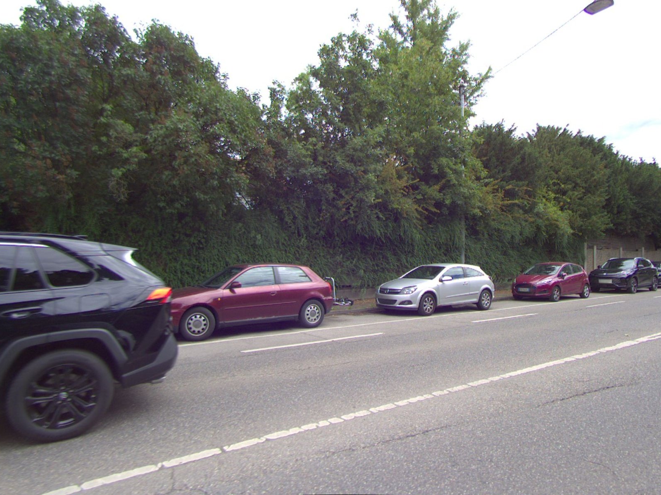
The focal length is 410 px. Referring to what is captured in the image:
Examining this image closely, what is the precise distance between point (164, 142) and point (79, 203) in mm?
3040

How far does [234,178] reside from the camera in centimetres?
996

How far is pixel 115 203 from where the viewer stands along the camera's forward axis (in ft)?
33.7

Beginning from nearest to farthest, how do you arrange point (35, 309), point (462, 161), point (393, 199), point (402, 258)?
point (35, 309), point (393, 199), point (402, 258), point (462, 161)

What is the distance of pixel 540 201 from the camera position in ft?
64.6

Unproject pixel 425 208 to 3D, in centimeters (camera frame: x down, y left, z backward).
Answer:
(-153, -388, -1635)

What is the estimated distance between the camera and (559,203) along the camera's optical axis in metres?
22.1

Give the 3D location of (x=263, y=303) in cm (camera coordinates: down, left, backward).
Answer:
(112, 138, -852)

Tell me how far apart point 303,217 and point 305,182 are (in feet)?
6.36

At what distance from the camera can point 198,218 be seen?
11.5m

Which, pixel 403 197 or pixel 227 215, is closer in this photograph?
pixel 227 215

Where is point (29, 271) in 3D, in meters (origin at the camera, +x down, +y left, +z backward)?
(0.21, 2.70, -3.78)

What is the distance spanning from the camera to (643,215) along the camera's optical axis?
1086 inches

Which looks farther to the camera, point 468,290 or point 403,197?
point 403,197

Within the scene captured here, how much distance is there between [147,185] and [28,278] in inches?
335

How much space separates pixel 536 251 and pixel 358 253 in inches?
447

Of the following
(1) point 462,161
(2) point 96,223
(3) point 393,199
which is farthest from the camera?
(1) point 462,161

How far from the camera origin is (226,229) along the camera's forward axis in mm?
11652

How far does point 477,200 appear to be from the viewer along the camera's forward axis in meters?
15.6

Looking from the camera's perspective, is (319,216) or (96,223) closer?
(96,223)

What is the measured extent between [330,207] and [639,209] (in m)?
26.3

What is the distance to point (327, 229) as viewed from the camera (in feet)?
44.1

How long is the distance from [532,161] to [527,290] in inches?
283
